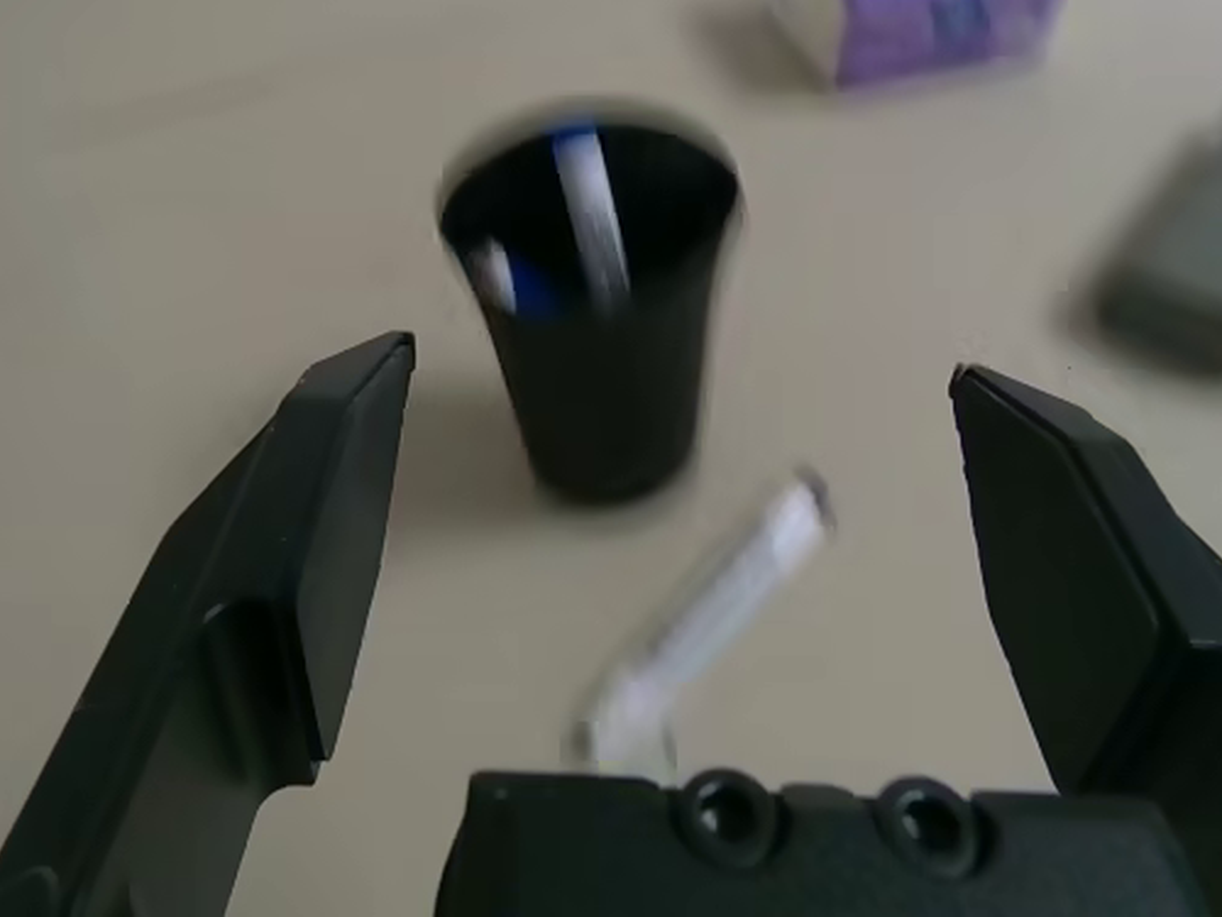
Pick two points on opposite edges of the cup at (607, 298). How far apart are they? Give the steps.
Physical size ~ 6.8 cm
Edge pixels: (491, 344), (721, 255)
Apparent size = sqrt((721 - 491)**2 + (344 - 255)**2) = 247 px
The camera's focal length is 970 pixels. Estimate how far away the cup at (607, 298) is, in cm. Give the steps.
Depth = focal length * physical size / apparent size = 970 * 6.8 / 247 = 26.7 cm
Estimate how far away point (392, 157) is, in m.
0.495
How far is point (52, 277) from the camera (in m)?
0.452
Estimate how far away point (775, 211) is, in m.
0.445
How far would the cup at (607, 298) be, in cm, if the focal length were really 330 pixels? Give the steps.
Depth = focal length * physical size / apparent size = 330 * 6.8 / 247 = 9.1 cm
